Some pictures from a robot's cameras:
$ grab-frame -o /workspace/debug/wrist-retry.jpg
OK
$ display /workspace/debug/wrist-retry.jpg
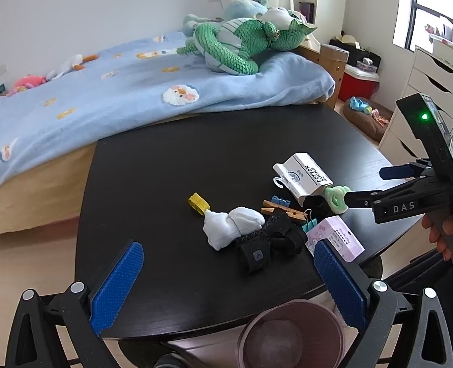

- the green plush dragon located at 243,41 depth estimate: 47 cm
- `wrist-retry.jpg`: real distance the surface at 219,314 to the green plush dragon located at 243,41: 60 cm
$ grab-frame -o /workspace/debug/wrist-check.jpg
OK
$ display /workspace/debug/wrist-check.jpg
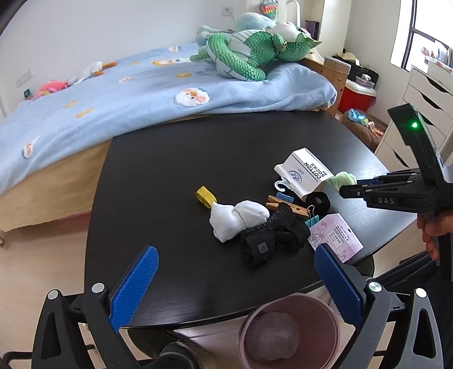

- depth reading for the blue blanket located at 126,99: 44 cm
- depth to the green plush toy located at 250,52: 46 cm
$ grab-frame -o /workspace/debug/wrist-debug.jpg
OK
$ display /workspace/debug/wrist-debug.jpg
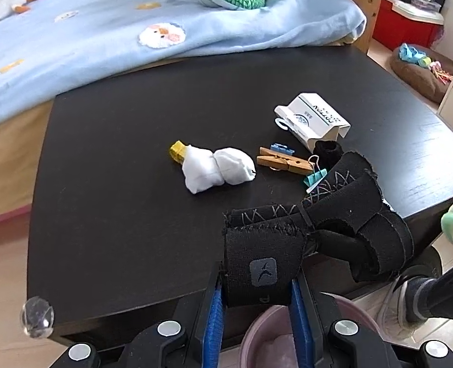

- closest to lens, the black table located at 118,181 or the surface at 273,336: The black table located at 118,181
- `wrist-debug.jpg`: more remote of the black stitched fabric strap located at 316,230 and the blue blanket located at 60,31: The blue blanket
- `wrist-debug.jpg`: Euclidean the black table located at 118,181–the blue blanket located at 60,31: 59 cm
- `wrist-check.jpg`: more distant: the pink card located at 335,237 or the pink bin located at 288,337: The pink bin
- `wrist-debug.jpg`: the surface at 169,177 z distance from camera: 31 cm
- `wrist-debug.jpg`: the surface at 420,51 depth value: 117 cm
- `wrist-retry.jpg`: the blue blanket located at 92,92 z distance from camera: 55 cm
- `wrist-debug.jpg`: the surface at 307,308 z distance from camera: 8 cm
